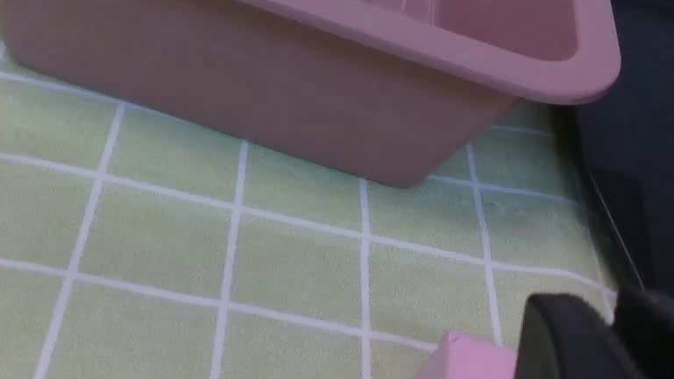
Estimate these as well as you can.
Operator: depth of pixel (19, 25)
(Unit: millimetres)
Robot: Depth: 264 mm.
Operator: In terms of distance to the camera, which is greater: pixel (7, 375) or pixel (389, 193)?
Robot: That would be pixel (389, 193).
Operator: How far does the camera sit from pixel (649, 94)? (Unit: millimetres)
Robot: The camera is 407 mm from pixel (649, 94).
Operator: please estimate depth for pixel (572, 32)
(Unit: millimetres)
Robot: The depth is 259 mm.
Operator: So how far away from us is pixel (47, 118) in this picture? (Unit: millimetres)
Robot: I'd estimate 276 mm.
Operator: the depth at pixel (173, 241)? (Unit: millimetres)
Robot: 260 mm, roughly.
